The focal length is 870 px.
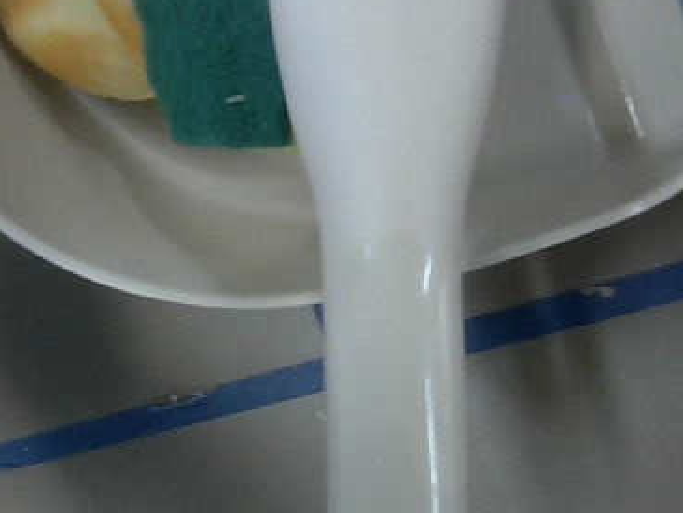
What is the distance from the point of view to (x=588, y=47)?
21.1 centimetres

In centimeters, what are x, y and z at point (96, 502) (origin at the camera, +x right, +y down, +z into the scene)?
(-7.9, 7.9, 27.2)

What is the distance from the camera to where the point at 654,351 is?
224mm

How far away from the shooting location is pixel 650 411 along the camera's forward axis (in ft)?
0.746

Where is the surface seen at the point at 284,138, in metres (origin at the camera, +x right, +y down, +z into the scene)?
(-0.013, -0.026, 0.193)

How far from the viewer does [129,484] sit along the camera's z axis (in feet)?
0.879

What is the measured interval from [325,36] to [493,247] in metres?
0.079

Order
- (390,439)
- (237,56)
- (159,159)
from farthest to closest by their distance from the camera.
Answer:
(159,159) > (237,56) > (390,439)

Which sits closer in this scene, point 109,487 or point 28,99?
point 28,99

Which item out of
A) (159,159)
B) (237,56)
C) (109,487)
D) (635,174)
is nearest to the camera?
(237,56)

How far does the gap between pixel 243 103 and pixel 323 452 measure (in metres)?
0.110

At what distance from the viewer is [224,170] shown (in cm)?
23.3

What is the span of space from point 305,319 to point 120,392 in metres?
0.064

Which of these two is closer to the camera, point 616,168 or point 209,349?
point 616,168

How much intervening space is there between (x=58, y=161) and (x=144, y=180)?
23 mm

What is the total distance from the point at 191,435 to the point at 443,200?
0.138 metres

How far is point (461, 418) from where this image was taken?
151 millimetres

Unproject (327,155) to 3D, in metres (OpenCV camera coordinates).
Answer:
(-0.003, -0.018, 0.155)

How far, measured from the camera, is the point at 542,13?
211 mm

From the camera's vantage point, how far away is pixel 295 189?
22.9cm

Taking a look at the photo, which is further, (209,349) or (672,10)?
(209,349)

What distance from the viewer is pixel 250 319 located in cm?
24.6
